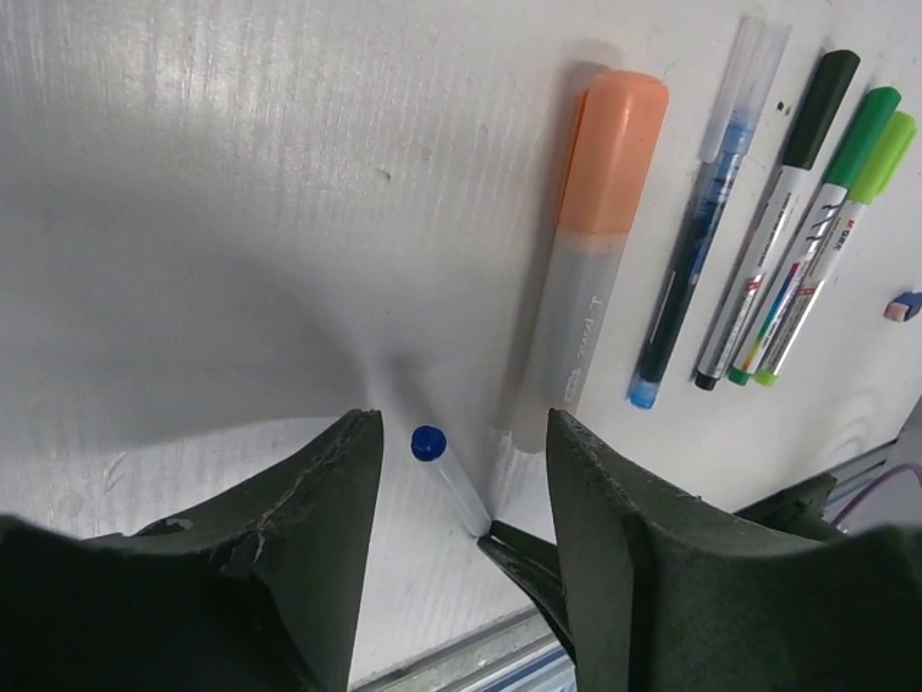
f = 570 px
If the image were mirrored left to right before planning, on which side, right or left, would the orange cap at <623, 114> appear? left
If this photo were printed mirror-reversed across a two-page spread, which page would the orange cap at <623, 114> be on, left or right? left
